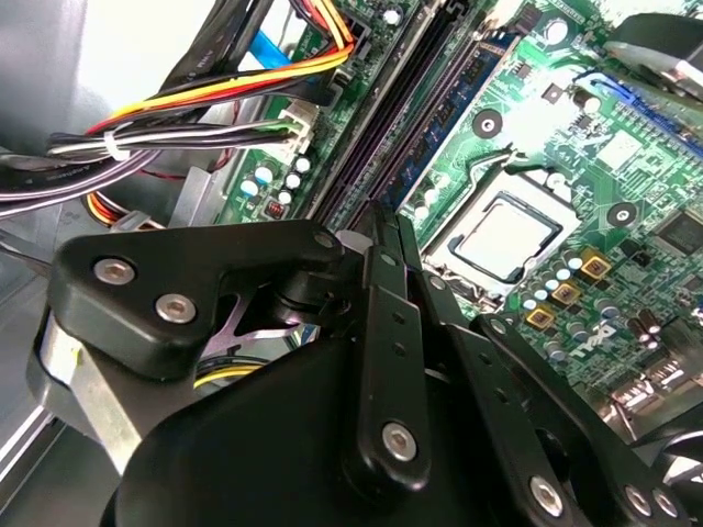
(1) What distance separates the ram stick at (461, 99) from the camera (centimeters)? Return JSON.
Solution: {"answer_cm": 16.9}
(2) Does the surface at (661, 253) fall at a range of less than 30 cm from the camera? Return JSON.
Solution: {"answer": true}
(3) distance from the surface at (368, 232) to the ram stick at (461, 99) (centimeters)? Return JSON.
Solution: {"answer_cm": 6.6}
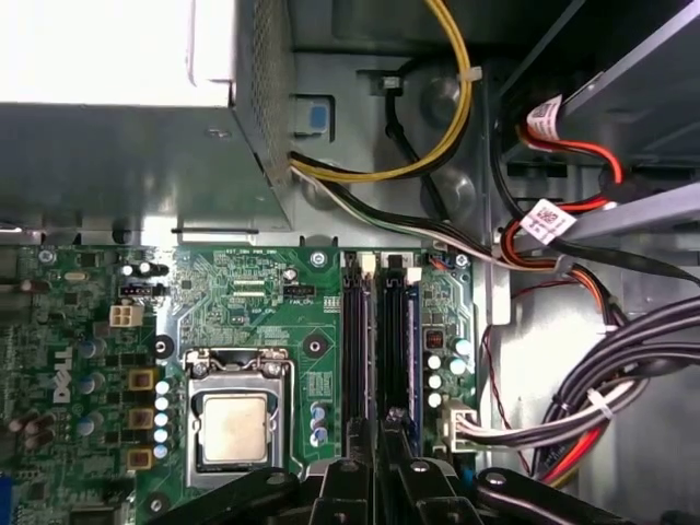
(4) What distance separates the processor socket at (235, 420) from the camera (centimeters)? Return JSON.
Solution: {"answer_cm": 20.6}
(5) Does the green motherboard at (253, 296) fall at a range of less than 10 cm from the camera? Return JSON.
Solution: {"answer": false}
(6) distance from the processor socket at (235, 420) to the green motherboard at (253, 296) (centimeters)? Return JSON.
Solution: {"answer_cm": 6.0}
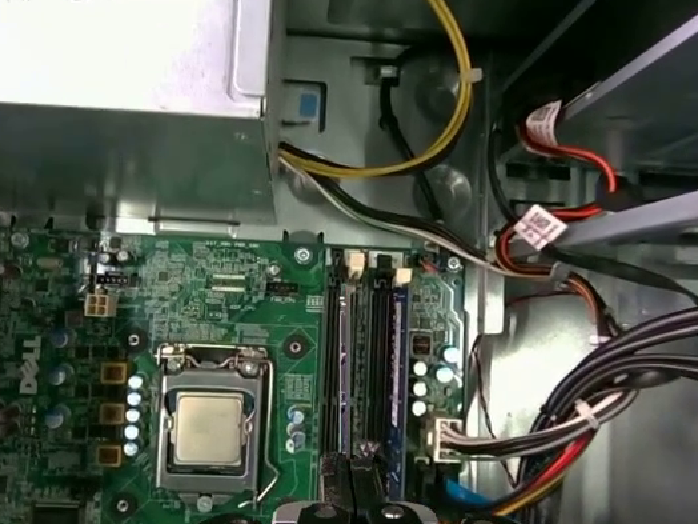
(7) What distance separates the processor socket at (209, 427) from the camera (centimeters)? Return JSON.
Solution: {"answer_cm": 23.4}
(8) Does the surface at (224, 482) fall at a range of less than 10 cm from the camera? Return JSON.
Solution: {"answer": false}
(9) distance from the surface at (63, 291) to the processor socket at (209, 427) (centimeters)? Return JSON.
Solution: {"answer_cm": 9.3}
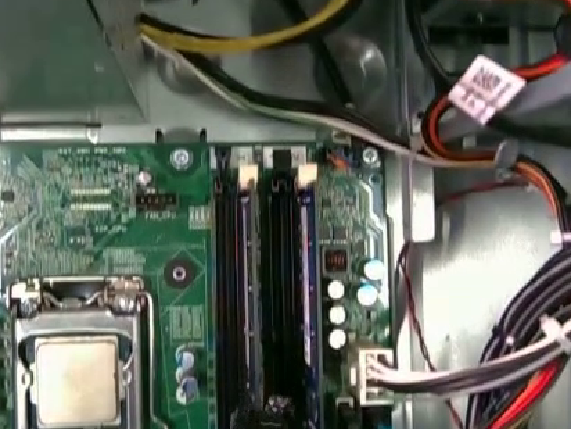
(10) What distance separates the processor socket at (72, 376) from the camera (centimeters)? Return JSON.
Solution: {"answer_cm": 19.2}
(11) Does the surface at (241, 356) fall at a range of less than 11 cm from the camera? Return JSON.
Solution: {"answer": false}
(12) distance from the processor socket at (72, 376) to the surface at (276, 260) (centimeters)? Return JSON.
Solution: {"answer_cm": 8.6}
